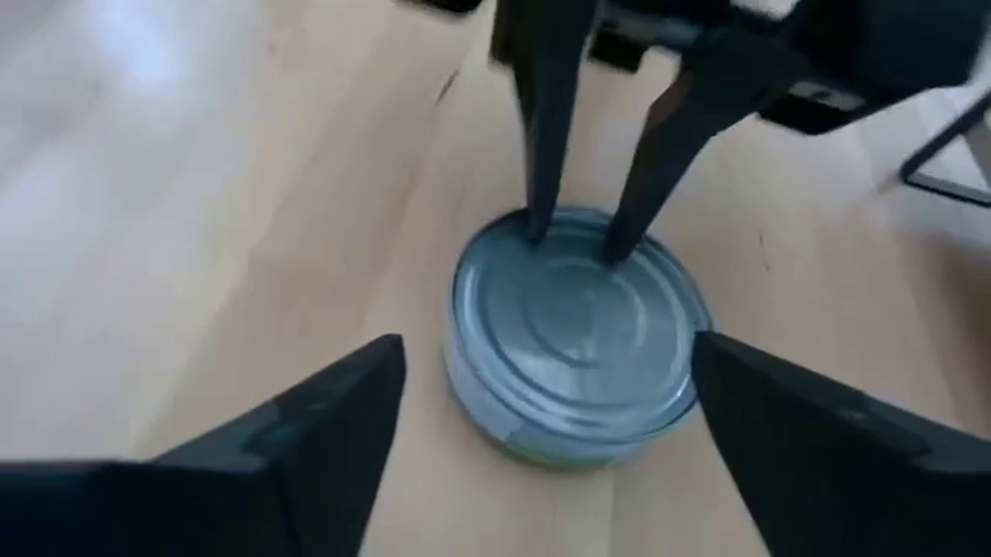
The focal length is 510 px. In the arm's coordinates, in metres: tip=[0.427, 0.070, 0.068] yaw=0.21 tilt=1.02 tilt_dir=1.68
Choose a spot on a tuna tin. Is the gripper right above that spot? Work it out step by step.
Tuna tin: at (573, 330)
Going straight down, the gripper lands at: (494, 470)
Gap right in the picture ≈ 0.021 m
Gap up in the picture ≈ 0.036 m
Picture right, in the arm's axes = (cos(yaw), sin(yaw)) = (cos(0.21), sin(0.21)) = (0.978, 0.208)
Picture up, in the arm's axes = (-sin(yaw), cos(yaw)) = (-0.208, 0.978)
Move = gap right × picture right + gap up × picture up = 0.021 × (0.978, 0.208) + 0.036 × (-0.208, 0.978) = (0.013, 0.040) m
New position = tip + move = (0.427, 0.070) + (0.013, 0.040) = (0.440, 0.110) m
Distance to move = √(0.013² + 0.040²) = 0.042 m
Lined up (within 0.02 m)? 0.042 ≥ 0.02, so no
